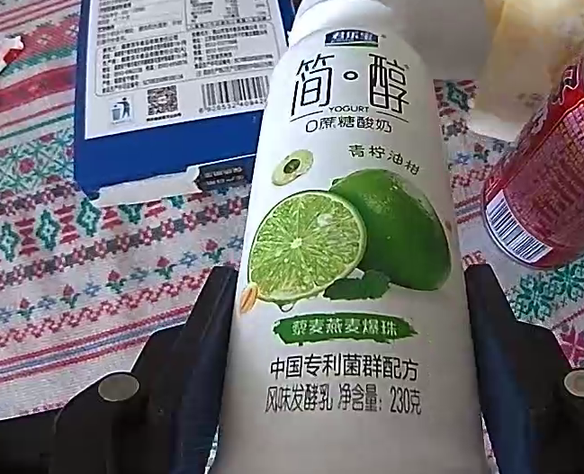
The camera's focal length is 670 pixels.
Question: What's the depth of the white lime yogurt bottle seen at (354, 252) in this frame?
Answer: 9.0 cm

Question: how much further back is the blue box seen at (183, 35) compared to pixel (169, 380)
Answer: 12.9 cm

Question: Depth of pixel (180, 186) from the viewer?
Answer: 20.1 cm

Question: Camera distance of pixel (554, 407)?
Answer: 6.6 cm

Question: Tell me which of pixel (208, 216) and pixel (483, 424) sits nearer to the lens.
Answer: Pixel (483, 424)

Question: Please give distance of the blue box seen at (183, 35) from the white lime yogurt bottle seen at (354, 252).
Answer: 15.1 cm

